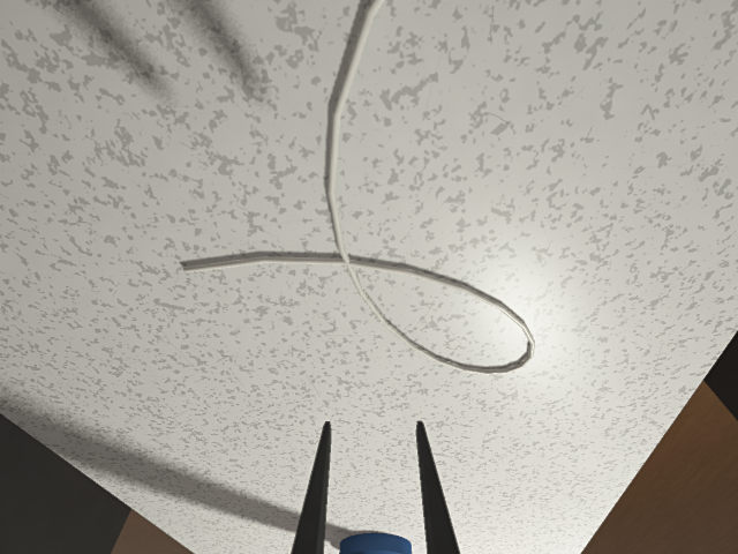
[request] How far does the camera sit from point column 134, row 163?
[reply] 15 centimeters.
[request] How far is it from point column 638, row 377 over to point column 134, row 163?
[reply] 31 centimeters.
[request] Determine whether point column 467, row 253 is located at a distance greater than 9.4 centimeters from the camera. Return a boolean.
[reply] True
